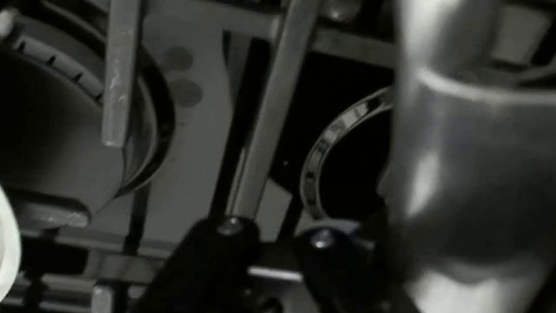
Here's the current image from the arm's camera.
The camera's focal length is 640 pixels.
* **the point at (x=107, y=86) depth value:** 216 millimeters
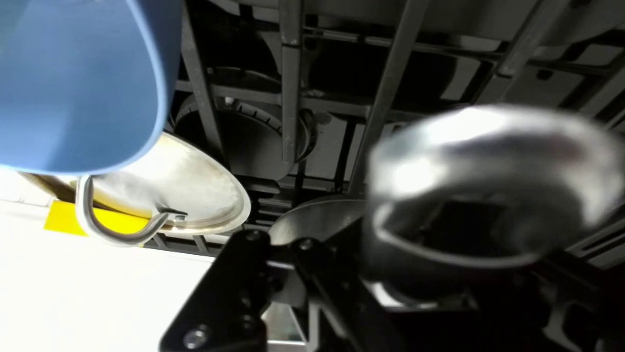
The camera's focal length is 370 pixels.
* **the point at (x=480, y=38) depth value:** 180 millimeters
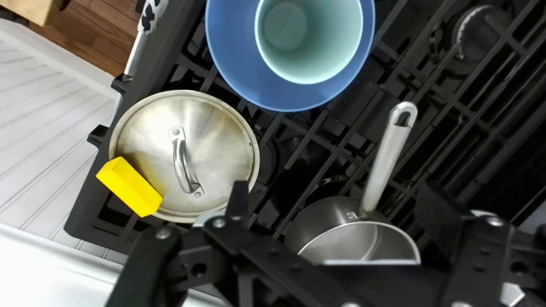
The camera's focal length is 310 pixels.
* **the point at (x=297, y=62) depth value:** 322 millimeters
